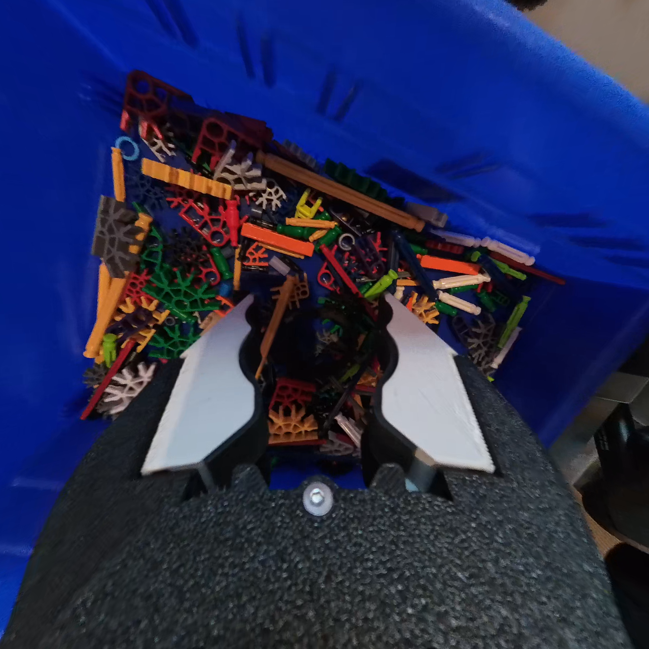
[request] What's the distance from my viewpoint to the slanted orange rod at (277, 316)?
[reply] About 15.1 cm.
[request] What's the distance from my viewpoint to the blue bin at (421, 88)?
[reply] About 6.4 cm.
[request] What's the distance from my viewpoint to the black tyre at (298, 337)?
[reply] About 16.5 cm.
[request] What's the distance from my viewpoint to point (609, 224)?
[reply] About 9.4 cm.
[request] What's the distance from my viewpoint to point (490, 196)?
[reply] About 10.5 cm.
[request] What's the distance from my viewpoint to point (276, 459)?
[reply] About 18.5 cm.
